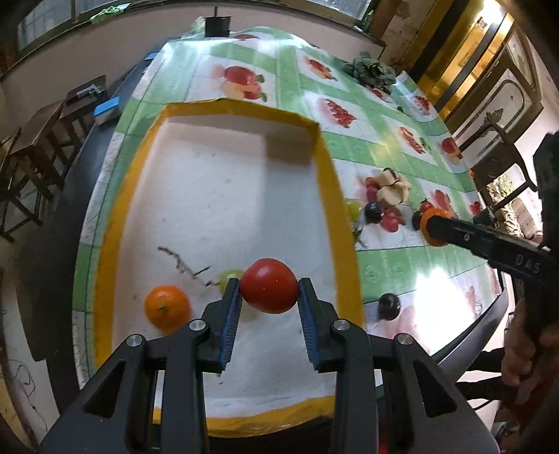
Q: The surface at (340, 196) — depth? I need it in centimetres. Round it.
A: approx. 19 cm
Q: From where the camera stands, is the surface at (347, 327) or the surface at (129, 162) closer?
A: the surface at (347, 327)
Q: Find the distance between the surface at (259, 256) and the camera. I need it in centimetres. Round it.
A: approx. 19 cm
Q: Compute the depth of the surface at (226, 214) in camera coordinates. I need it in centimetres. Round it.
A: approx. 20 cm
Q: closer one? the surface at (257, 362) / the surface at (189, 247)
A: the surface at (257, 362)
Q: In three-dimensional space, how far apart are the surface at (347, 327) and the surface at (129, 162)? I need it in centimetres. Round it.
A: approx. 24 cm
